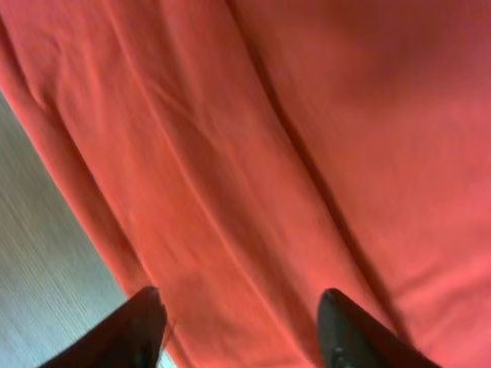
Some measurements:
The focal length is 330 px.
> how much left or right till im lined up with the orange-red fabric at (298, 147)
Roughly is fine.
Right 0.03 meters
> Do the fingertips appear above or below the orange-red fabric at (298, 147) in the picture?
Below
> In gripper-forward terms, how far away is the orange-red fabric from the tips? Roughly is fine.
0.07 meters
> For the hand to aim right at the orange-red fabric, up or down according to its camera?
Up
